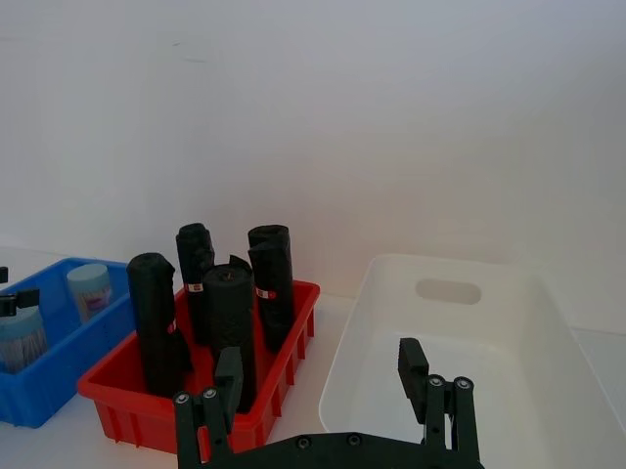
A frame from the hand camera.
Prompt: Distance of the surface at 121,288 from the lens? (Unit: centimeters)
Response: I'd say 56.9 centimeters.

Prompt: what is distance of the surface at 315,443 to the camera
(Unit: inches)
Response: Close to 4.4 inches.

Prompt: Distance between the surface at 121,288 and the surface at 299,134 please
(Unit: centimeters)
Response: Straight line: 34.7 centimeters.

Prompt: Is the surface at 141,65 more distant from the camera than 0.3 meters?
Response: yep

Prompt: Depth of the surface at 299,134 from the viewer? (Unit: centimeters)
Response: Its depth is about 53.7 centimeters.

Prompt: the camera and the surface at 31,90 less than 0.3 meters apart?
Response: nope

